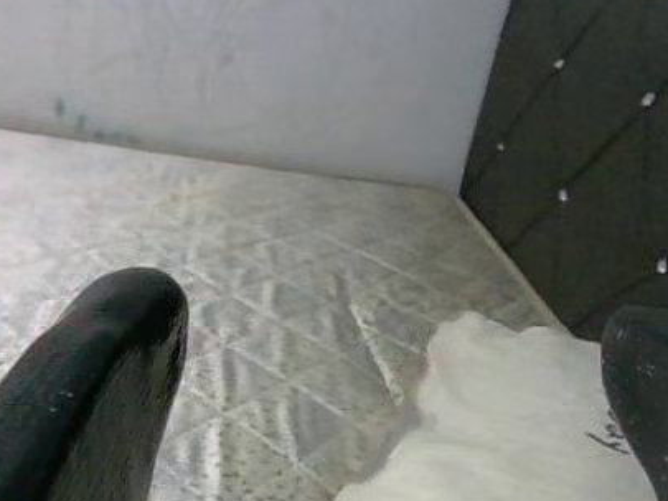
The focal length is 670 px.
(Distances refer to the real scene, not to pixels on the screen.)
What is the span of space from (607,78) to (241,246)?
0.605 m

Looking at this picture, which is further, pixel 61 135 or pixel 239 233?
pixel 61 135

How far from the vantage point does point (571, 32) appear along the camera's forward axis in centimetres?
107.9

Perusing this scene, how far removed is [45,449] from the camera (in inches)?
2.43

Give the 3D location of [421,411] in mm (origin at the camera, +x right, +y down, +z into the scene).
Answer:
(76, 140, 573)

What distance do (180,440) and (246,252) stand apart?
0.434 metres

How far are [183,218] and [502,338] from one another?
0.611 m

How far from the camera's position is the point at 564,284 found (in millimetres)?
1018

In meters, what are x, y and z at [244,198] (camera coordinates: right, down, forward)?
(-0.164, -0.096, 1.246)

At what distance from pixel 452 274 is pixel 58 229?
0.620m

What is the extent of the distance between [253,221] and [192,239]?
0.141m

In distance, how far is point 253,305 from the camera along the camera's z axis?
904mm

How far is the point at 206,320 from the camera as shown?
0.852 meters

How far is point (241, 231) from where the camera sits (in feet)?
3.642

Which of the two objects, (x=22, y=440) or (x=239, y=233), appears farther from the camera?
(x=239, y=233)

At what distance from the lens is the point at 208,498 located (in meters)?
0.590

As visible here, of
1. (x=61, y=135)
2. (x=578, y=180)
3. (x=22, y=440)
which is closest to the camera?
(x=22, y=440)

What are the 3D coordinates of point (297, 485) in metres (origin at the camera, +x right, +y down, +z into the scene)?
(-0.034, 0.223, 0.626)

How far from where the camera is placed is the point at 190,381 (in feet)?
2.408

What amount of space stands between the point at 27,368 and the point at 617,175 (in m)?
0.955

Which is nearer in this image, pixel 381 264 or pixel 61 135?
pixel 381 264

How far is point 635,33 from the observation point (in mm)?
914

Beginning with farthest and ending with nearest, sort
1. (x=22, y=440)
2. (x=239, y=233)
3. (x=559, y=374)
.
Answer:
(x=239, y=233), (x=559, y=374), (x=22, y=440)
